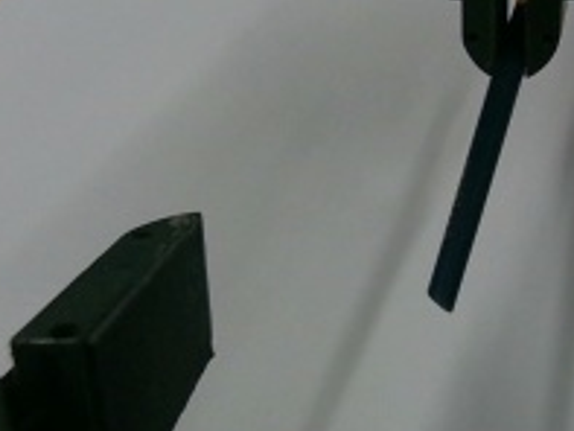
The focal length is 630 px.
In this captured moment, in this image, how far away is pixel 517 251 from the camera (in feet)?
0.657

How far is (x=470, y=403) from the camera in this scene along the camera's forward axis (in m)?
0.166

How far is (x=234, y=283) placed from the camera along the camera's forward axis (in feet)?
0.717

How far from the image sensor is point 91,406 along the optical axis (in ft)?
0.232

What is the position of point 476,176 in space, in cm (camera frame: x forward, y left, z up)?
(15.5, -4.8, 1.0)

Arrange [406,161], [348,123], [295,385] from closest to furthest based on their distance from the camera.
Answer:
[295,385] → [406,161] → [348,123]

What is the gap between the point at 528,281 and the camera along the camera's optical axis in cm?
19.1

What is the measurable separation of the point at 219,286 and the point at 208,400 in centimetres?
4.3

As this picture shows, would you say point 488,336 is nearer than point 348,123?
Yes

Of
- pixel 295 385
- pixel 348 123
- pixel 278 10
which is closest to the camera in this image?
pixel 295 385

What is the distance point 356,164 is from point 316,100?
2.06 inches

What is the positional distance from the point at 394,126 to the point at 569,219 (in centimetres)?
8.7

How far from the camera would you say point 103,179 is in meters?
0.280

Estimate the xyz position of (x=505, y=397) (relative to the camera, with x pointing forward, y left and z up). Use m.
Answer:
(0.165, -0.059, -0.049)

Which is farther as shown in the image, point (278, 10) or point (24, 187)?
point (278, 10)

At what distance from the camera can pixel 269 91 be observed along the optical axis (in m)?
0.304

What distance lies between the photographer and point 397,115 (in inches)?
10.62

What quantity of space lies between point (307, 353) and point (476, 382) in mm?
50

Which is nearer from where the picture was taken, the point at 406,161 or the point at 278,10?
the point at 406,161

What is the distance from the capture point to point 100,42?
37.9 centimetres

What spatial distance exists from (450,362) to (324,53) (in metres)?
0.192

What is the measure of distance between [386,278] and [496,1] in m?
0.093

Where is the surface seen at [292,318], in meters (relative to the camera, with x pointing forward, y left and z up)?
(0.202, -0.002, -0.032)
